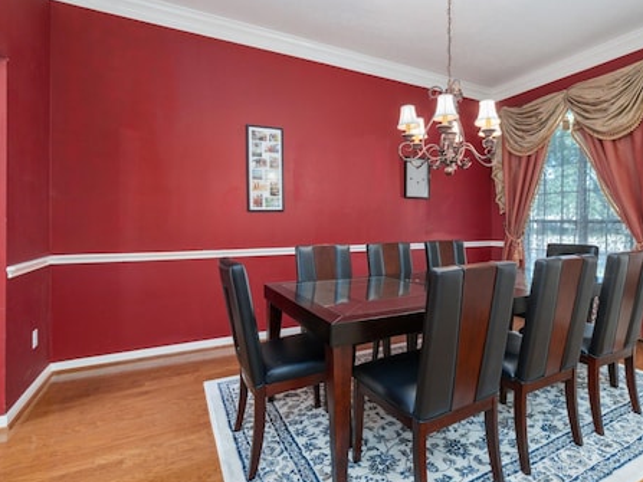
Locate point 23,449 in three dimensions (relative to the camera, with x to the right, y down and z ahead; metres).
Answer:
(-1.46, 1.03, 2.08)

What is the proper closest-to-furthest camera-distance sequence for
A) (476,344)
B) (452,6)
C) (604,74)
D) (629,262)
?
(476,344)
(629,262)
(452,6)
(604,74)

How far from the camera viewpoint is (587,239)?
11.8 feet

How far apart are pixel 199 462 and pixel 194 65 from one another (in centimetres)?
293

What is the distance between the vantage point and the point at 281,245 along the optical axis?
3.63 meters

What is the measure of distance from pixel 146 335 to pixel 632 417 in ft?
11.2

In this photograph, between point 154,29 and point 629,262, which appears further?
point 154,29

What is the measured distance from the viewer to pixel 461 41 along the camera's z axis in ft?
11.0

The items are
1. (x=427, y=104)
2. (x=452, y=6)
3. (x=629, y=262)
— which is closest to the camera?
(x=629, y=262)

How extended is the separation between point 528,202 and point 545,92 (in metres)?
1.30

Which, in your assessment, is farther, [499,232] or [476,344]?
[499,232]

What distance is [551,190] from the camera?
3936mm

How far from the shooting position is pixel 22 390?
8.14 feet

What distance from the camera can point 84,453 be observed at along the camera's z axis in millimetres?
2010

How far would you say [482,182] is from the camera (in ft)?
15.5

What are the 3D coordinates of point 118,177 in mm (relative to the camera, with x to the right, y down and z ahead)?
(-1558, -510, 3060)

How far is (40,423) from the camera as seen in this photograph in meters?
2.32

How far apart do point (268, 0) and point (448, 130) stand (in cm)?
191

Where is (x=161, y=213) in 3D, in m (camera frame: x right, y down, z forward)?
(-1.29, -0.24, 3.20)

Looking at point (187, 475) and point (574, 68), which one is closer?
point (187, 475)

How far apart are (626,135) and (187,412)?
4.23m

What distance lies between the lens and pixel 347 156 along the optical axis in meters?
3.86

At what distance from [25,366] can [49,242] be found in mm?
859
